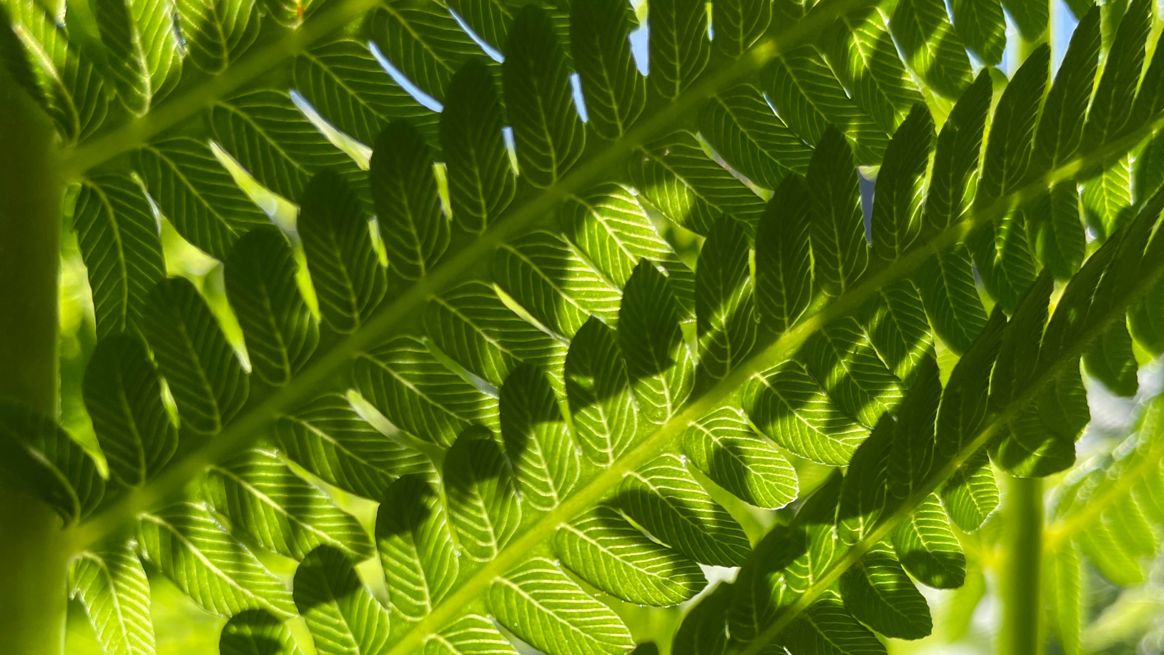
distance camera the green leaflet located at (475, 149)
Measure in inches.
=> Its depth is about 4.0in.
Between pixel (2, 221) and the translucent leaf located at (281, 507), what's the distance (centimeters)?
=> They're about 3.7cm apart.
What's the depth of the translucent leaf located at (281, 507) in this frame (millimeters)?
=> About 103mm from the camera.
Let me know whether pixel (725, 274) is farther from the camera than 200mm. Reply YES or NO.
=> NO
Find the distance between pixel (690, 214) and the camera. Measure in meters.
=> Pixel (690, 214) sits about 0.112m away.
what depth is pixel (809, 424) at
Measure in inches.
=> 4.4in from the camera.
